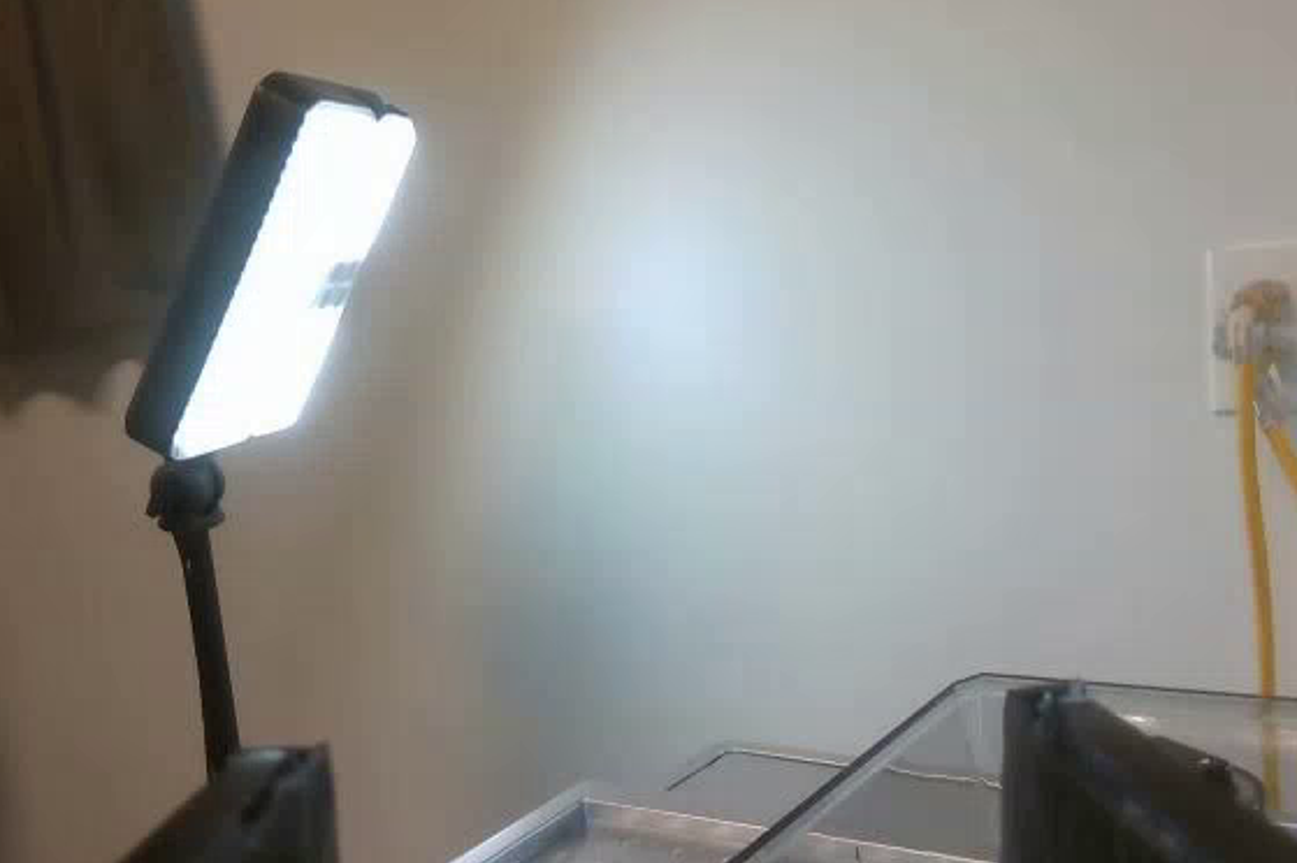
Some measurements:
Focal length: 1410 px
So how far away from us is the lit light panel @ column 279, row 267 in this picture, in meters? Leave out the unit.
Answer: 1.029
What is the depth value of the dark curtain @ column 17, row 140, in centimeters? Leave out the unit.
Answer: 172.1
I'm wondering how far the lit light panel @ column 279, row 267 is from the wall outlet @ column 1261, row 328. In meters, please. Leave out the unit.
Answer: 0.694
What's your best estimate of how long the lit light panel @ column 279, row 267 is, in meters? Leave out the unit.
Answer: 0.294
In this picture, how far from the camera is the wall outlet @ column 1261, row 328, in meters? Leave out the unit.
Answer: 0.989
